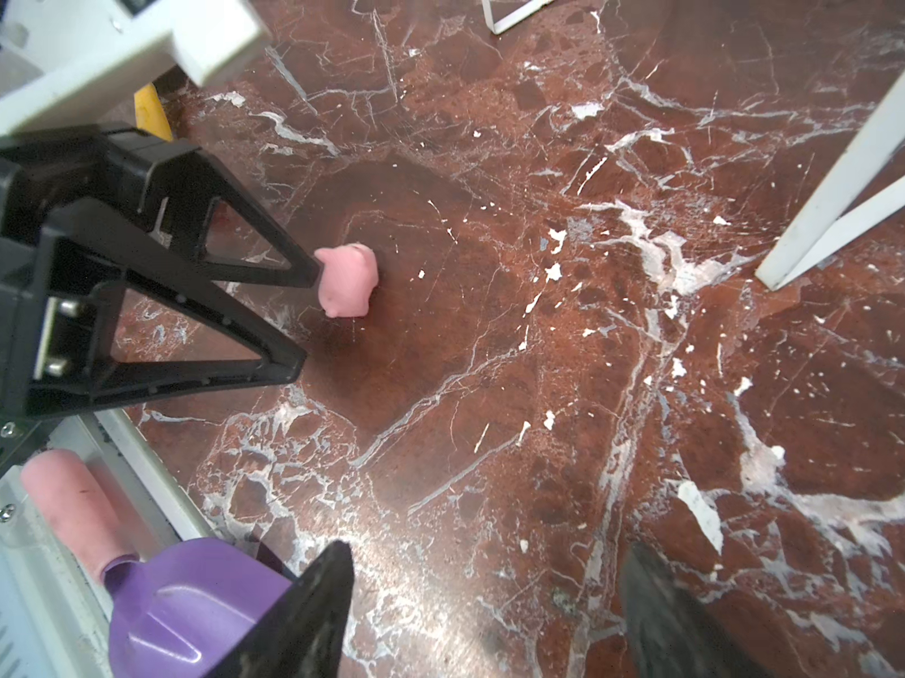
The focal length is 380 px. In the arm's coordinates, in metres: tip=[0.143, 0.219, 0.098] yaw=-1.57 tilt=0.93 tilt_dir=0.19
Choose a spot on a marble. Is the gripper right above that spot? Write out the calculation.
Marble: at (576, 394)
Going straight down, the gripper lands at: (526, 547)
Offset right in the image: about 0.030 m
Offset up in the image: about 0.065 m
Image right, in the arm's axes = (cos(yaw), sin(yaw)) = (cos(-1.57), sin(-1.57)) = (0.001, -1.000)
Image up, in the arm's axes = (-sin(yaw), cos(yaw)) = (1.000, 0.001)
Move = offset right * image right + offset up * image up = 0.030 * (0.001, -1.000) + 0.065 * (1.000, 0.001) = (0.065, -0.030) m
New position = tip + move = (0.143, 0.219) + (0.065, -0.030) = (0.208, 0.189) m
Length of the move = sqrt(0.065^2 + (-0.030)^2) = 0.072 m
Lined up (within 0.02 m)? 0.072 >= 0.02, so no
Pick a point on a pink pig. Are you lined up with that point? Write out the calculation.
Pink pig: at (350, 274)
Going straight down, the gripper lands at: (526, 547)
Offset right in the image: about -0.093 m
Offset up in the image: about 0.136 m
Image right, in the arm's axes = (cos(yaw), sin(yaw)) = (cos(-1.57), sin(-1.57)) = (0.001, -1.000)
Image up, in the arm's axes = (-sin(yaw), cos(yaw)) = (1.000, 0.001)
Move = offset right * image right + offset up * image up = -0.093 * (0.001, -1.000) + 0.136 * (1.000, 0.001) = (0.136, 0.093) m
New position = tip + move = (0.143, 0.219) + (0.136, 0.093) = (0.279, 0.312) m
Length of the move = sqrt(0.136^2 + 0.093^2) = 0.165 m
Lined up (within 0.02 m)? 0.165 >= 0.02, so no
